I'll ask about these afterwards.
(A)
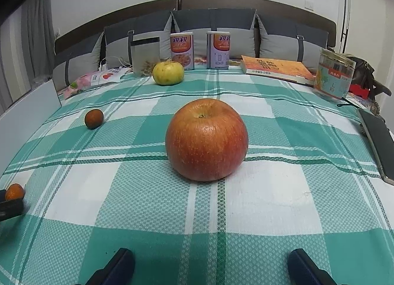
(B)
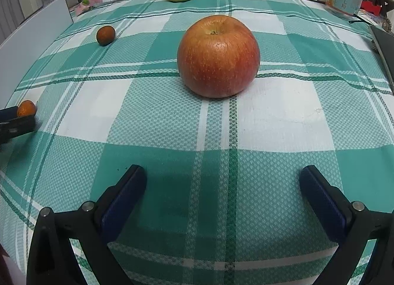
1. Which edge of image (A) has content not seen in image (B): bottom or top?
top
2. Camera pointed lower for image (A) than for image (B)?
no
